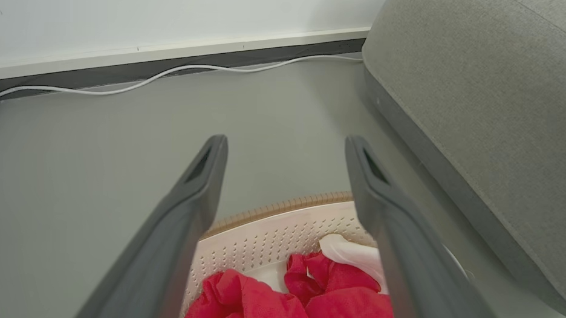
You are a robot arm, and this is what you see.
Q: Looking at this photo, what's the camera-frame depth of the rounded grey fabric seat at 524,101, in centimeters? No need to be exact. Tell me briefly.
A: Its depth is about 35 centimeters.
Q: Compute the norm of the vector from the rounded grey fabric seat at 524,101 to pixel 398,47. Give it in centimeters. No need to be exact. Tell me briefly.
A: Straight line: 20 centimeters.
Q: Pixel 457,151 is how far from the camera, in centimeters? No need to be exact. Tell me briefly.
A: Roughly 44 centimeters.
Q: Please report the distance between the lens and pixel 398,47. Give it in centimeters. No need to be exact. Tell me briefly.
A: Depth: 47 centimeters.
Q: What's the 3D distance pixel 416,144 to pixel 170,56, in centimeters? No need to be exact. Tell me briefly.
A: Around 49 centimeters, point to point.
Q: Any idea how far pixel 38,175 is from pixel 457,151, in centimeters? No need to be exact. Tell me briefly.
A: Straight line: 60 centimeters.
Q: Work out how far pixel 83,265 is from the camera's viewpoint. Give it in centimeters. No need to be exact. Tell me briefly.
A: That's 36 centimeters.
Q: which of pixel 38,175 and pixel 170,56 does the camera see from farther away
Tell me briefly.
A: Pixel 170,56 is further.
